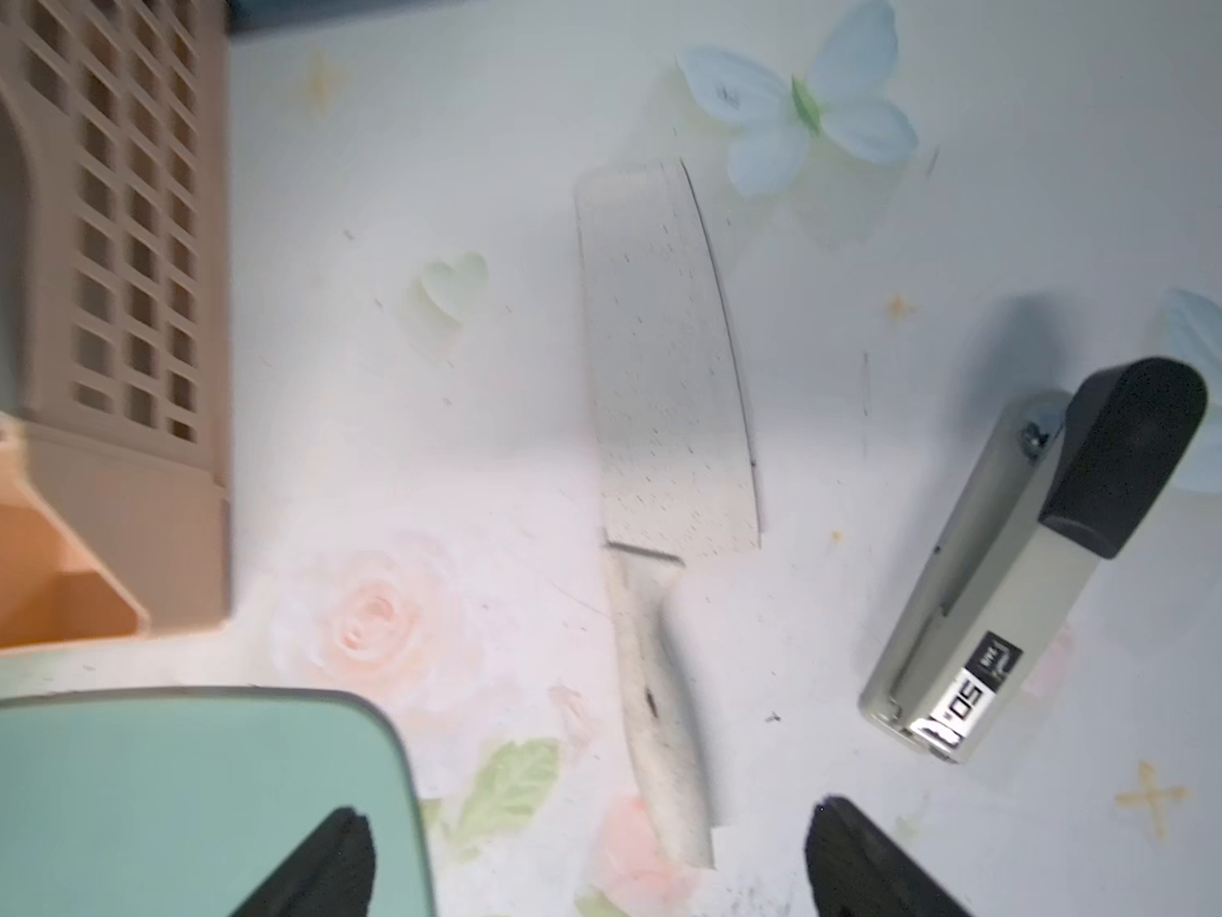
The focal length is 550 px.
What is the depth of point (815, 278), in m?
0.265
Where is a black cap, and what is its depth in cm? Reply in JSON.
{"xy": [1138, 407], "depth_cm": 18.7}
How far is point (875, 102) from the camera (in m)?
0.276
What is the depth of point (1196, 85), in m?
0.262
